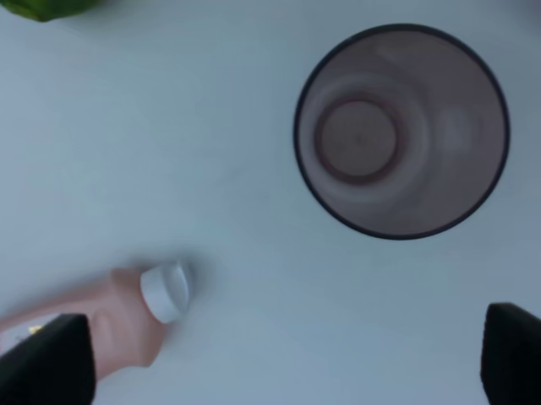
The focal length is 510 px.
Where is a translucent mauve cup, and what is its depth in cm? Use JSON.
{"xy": [401, 131], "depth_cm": 26.4}
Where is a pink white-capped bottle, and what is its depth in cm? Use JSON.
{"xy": [111, 317], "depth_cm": 24.5}
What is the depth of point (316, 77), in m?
0.260
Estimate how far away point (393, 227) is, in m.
0.262
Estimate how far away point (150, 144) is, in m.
0.261
